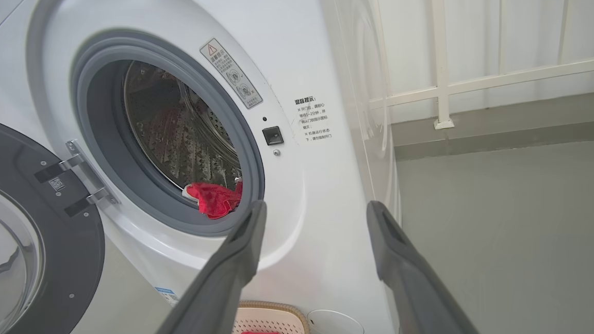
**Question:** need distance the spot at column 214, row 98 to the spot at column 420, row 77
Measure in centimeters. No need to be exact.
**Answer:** 81 cm

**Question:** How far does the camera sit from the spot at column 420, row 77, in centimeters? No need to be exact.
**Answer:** 86 cm

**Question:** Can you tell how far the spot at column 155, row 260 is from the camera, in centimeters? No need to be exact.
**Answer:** 52 cm

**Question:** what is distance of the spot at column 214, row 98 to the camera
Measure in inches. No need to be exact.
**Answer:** 11 in

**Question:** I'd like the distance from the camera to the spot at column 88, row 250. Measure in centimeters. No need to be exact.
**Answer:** 44 cm

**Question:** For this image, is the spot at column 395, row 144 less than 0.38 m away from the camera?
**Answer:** No

